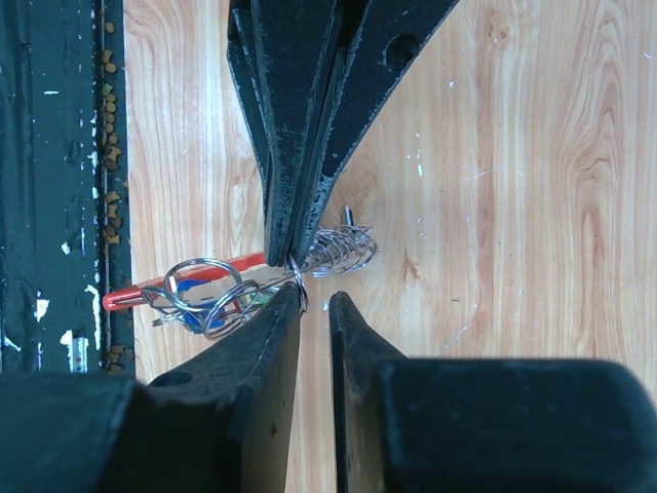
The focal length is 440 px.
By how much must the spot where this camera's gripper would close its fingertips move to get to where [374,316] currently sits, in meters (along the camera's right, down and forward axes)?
(0.040, 0.037, 0.188)

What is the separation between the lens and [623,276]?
1.209 ft

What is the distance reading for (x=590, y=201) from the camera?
0.360 meters

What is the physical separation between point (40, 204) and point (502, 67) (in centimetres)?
35.2

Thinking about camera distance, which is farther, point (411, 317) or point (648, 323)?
point (648, 323)

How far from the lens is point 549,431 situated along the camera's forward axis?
3.1 cm

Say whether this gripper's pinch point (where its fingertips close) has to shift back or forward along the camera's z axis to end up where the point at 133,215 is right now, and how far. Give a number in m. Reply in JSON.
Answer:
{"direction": "forward", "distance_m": 0.157}

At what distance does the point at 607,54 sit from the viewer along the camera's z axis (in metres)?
0.354

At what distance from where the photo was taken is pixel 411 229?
1.107ft

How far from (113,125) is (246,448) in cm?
29.9

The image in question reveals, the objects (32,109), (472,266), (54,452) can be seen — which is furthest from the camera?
(472,266)

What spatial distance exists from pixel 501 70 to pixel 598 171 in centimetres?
11.7

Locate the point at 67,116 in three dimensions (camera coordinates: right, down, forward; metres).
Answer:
(-0.177, -0.088, 0.296)

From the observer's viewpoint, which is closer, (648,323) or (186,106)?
(186,106)

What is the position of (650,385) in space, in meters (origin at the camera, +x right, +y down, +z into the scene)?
(0.281, 0.121, 0.379)

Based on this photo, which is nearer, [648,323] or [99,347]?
[99,347]

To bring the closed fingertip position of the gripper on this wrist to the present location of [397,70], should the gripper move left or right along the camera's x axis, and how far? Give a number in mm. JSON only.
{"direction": "right", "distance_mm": 21}

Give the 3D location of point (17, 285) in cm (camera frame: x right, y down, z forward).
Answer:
(-21.0, 2.6, 29.7)

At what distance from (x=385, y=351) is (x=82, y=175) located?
285 millimetres

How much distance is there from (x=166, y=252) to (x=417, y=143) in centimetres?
20.1

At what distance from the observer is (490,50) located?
339 mm

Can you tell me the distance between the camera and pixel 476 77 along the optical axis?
33.8 cm

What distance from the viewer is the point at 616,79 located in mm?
357

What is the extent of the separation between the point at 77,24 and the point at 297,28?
278 mm

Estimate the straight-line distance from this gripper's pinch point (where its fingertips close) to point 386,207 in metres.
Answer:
0.196

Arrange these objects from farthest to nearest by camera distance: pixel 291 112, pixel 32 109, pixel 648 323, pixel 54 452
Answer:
pixel 648 323
pixel 32 109
pixel 291 112
pixel 54 452

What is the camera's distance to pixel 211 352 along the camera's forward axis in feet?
0.304
